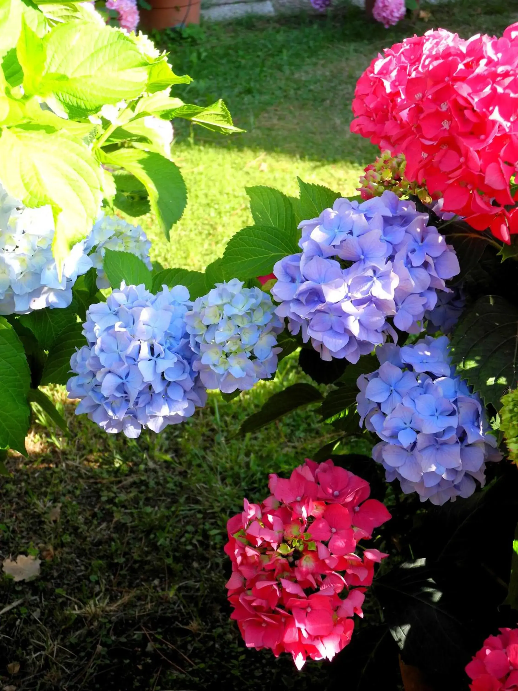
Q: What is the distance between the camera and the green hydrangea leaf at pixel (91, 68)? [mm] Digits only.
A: 805
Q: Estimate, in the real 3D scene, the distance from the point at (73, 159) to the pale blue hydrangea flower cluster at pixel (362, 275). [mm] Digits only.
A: 247
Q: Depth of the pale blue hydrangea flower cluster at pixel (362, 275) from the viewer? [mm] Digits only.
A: 861
